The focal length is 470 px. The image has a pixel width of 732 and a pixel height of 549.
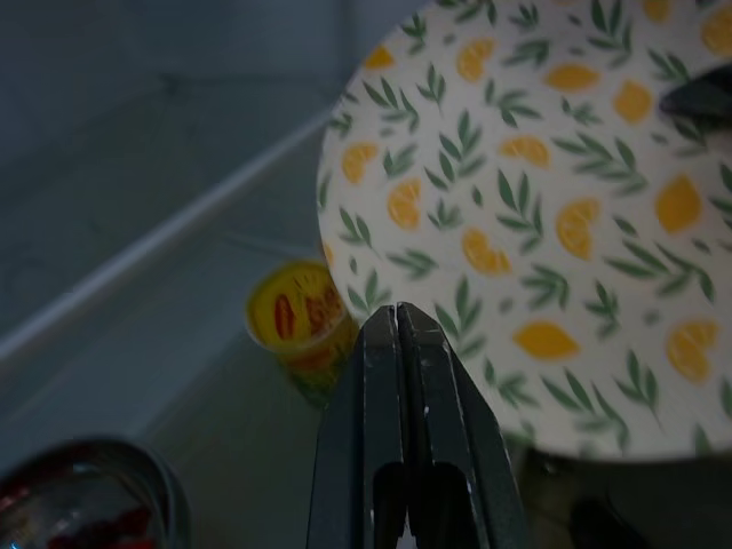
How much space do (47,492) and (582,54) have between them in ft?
1.29

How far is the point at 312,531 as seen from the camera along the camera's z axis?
6.0 centimetres

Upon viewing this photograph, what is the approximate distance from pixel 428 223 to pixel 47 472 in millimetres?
301

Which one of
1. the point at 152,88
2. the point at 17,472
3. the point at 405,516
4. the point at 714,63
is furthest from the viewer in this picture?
the point at 152,88

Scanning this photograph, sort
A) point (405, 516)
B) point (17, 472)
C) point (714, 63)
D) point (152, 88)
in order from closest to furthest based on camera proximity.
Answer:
point (405, 516) < point (714, 63) < point (17, 472) < point (152, 88)

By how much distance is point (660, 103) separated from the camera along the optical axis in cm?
17.5

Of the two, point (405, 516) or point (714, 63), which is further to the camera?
point (714, 63)

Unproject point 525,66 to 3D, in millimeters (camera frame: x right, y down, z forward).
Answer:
(65, -85, 192)

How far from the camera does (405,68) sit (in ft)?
0.66

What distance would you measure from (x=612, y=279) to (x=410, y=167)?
0.09 meters

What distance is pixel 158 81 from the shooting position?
18.34 inches

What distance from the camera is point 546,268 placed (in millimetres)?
165

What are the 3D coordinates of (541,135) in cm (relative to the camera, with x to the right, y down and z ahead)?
(6.8, -5.4, 18.4)

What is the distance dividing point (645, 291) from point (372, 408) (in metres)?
0.12

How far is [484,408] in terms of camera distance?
0.07 meters

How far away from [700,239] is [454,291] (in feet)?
0.28

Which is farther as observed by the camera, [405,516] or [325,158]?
[325,158]

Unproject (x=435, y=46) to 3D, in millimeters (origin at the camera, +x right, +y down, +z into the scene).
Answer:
(28, -97, 200)

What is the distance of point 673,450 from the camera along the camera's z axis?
12.8 cm

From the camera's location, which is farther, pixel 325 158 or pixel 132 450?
pixel 132 450

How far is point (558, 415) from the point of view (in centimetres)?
14.1

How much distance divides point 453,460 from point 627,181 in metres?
0.15

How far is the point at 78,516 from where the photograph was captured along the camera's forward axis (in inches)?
11.94
